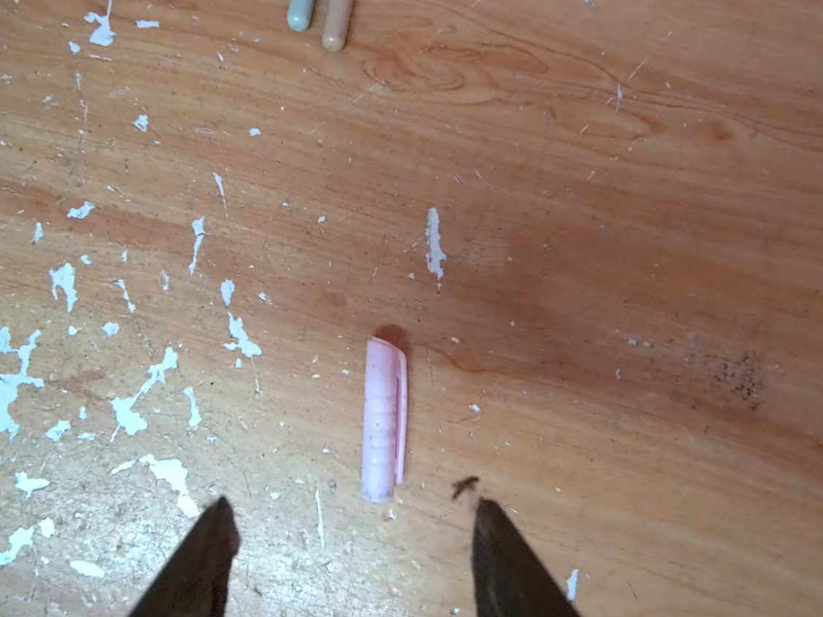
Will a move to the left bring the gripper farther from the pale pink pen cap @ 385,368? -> yes
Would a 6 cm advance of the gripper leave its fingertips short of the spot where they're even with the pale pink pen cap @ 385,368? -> yes
